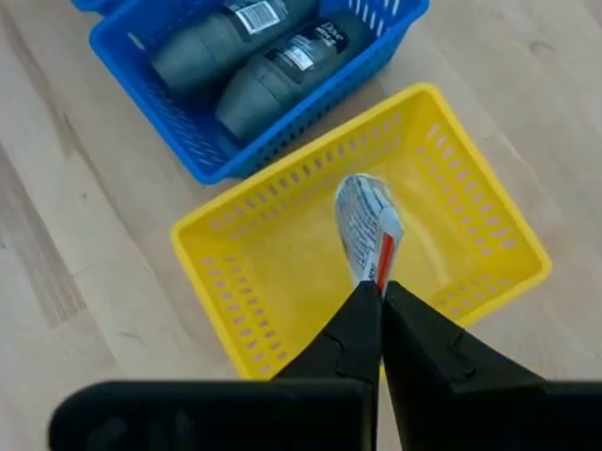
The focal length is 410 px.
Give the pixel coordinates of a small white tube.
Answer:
(368,226)

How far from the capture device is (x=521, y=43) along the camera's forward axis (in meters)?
0.249

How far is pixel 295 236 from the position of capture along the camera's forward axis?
0.832 ft

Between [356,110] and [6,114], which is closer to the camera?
[356,110]

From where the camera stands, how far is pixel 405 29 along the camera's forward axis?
20.5 centimetres

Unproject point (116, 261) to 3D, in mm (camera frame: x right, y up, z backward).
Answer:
(-118, -23, -271)

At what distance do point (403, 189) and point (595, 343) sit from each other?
0.143 meters

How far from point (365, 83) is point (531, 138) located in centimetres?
10.9

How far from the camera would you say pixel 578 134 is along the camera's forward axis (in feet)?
0.775

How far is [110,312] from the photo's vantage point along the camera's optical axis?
0.267 metres

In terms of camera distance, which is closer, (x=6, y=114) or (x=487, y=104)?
(x=487, y=104)

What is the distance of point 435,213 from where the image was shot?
0.240m

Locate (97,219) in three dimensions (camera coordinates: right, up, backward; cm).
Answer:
(-13.2, 0.4, -27.7)

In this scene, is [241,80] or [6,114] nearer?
[241,80]

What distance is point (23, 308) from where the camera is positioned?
0.276 metres

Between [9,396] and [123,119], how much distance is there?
190 mm

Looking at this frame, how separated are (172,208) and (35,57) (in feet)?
0.497

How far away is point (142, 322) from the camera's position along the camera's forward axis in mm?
263
